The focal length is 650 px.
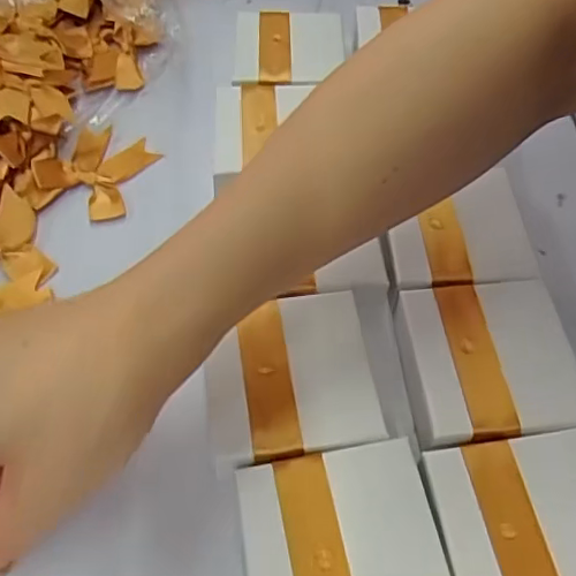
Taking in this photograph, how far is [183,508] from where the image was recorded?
0.272 metres

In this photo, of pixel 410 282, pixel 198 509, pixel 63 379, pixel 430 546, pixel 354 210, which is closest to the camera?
pixel 63 379

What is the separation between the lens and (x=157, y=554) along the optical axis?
0.871 feet

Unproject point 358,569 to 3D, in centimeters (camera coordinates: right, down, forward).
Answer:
(2.6, 10.0, 24.4)

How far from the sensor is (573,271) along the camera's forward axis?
34.4cm

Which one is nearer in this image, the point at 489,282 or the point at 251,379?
the point at 251,379

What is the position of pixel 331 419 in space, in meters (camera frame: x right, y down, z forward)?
(0.018, 0.052, 0.270)

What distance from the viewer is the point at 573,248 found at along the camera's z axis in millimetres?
352

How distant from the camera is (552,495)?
260mm

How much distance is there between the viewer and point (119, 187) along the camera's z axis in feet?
1.177

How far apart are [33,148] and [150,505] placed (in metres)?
0.210

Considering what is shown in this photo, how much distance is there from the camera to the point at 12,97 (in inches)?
13.73

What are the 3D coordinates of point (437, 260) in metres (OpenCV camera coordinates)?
(0.071, -0.013, 0.306)

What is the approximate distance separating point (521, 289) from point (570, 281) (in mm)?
53

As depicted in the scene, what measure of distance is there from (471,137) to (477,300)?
0.096m

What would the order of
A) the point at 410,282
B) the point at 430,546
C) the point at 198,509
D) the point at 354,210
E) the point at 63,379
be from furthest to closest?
the point at 410,282, the point at 198,509, the point at 430,546, the point at 354,210, the point at 63,379

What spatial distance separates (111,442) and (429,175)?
0.453ft

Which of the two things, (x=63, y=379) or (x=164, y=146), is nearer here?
(x=63, y=379)

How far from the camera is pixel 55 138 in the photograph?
0.364 m

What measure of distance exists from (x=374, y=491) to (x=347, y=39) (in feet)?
0.972

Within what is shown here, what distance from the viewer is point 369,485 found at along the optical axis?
0.258 m

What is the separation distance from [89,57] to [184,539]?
0.291 meters

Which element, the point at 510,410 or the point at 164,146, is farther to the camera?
the point at 164,146
